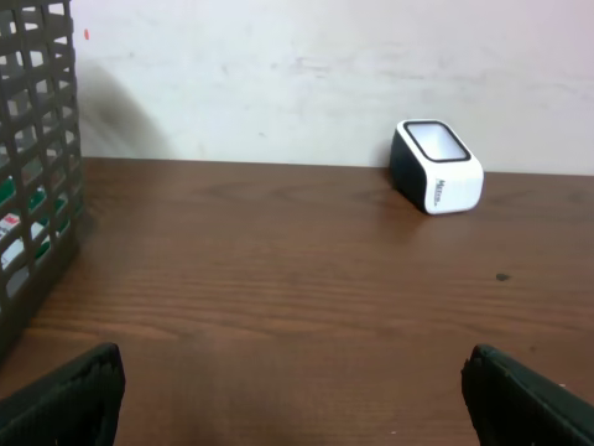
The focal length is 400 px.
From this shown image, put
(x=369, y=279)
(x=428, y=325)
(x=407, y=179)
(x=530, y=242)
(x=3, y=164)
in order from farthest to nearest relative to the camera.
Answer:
(x=407, y=179)
(x=530, y=242)
(x=369, y=279)
(x=428, y=325)
(x=3, y=164)

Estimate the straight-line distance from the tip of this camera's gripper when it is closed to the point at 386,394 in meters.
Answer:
0.21

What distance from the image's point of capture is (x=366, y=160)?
624 millimetres

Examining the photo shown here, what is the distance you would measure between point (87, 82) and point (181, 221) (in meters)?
0.25

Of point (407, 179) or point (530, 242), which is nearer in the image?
point (530, 242)

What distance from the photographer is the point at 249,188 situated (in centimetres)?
53.1

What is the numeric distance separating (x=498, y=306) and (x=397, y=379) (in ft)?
0.46

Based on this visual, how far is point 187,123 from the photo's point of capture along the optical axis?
568 millimetres

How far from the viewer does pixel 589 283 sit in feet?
1.36

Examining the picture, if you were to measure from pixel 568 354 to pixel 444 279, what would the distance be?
0.12 metres

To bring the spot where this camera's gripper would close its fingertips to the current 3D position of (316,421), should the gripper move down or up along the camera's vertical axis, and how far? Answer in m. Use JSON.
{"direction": "down", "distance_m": 0.095}

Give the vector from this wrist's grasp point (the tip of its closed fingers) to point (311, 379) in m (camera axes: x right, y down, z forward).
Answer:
(0.012, 0.078, 0.192)

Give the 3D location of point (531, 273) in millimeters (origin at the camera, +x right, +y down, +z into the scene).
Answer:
(245, 52, 421)

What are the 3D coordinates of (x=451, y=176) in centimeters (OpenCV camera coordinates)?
(18.4, -5.6, 48.4)

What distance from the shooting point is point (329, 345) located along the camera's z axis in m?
0.32

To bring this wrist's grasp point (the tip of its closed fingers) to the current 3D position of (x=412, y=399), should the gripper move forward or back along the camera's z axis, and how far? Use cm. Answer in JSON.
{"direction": "forward", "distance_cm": 18.4}

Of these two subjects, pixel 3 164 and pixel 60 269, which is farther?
pixel 60 269

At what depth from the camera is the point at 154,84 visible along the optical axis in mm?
535

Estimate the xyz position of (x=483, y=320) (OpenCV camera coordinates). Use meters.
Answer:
(0.163, 0.085, 0.353)

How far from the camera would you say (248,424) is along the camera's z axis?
0.25 meters

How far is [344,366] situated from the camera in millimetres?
299

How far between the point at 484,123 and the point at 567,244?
22.4 centimetres

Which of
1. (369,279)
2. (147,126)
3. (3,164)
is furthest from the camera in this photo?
(147,126)

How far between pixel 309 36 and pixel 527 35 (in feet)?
0.98

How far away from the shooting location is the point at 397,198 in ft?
1.78

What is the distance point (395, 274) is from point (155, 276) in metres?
0.23

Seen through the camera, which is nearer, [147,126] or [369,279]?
[369,279]
